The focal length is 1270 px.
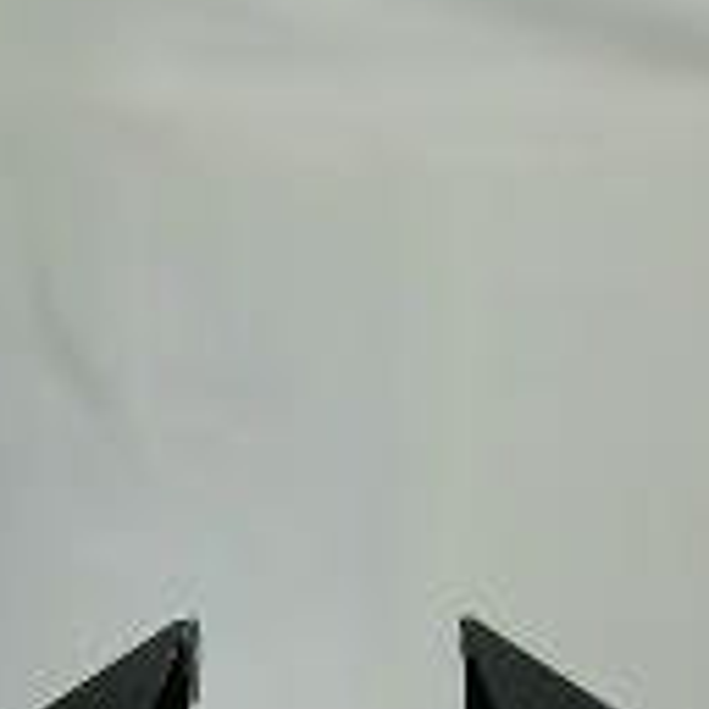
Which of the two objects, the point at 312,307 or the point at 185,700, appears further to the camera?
the point at 312,307

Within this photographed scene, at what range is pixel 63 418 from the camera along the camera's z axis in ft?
1.180

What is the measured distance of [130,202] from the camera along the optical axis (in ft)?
1.117

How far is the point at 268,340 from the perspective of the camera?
333 millimetres

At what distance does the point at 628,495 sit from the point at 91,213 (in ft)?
0.523

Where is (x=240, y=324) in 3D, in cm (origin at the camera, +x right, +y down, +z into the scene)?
(-3.0, -0.8, 33.6)

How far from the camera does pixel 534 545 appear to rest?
0.318m

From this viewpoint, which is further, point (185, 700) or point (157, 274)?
point (157, 274)

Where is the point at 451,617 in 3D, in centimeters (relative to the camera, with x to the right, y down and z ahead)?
(2.5, 6.9, 32.9)

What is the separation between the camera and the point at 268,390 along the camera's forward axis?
336mm

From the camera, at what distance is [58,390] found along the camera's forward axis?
1.176 ft

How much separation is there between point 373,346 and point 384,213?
3.3 cm

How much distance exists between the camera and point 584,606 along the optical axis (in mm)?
316

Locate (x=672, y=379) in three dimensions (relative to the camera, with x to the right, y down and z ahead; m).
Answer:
(0.073, 0.006, 0.300)

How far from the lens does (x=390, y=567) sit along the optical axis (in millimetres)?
332

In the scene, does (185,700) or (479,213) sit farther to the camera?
(479,213)

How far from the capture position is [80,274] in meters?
0.350

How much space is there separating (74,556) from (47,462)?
29mm

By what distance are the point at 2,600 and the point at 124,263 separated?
11.5 cm

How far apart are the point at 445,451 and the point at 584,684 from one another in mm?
68

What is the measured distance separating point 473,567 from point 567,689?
0.612 ft
